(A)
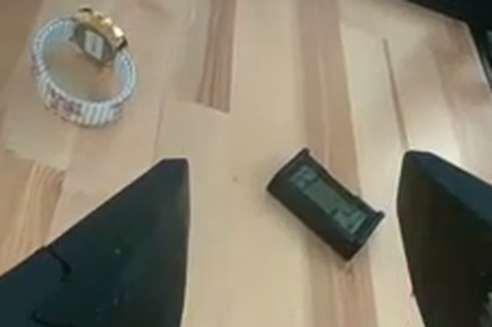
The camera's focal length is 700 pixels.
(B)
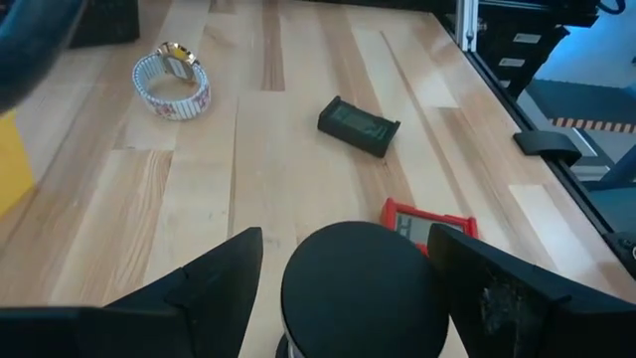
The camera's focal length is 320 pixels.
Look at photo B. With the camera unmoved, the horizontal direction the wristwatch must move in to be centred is right.
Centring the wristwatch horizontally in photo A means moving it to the right.
